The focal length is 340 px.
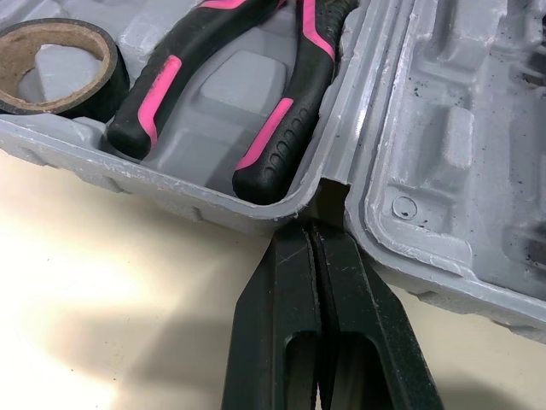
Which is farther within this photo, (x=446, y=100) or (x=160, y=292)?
(x=446, y=100)

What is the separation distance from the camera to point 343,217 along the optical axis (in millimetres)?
82

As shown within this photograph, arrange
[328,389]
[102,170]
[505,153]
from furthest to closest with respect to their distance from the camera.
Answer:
1. [505,153]
2. [102,170]
3. [328,389]

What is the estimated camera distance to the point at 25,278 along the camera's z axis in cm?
9.7

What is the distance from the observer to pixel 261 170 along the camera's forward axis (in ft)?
0.289

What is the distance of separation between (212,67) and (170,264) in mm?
67

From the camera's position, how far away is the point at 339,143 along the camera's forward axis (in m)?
0.089

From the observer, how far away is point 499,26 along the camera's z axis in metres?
0.137

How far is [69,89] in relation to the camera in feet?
0.338

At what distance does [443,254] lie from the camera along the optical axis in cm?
7.9

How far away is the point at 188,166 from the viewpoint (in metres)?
0.105

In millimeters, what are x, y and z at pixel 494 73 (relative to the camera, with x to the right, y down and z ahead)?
(85, -50, 129)

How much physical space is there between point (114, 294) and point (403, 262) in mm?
79

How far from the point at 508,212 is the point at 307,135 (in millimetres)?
68

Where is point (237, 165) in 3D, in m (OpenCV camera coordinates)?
(-0.010, -0.011, 0.093)

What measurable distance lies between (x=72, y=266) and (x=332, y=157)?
82 millimetres

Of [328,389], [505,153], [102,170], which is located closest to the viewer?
[328,389]

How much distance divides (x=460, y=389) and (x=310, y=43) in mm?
108

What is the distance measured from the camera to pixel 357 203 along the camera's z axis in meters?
0.081

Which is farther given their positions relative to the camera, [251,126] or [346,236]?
[251,126]

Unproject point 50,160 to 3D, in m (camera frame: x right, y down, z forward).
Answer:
(-0.062, -0.012, 0.094)
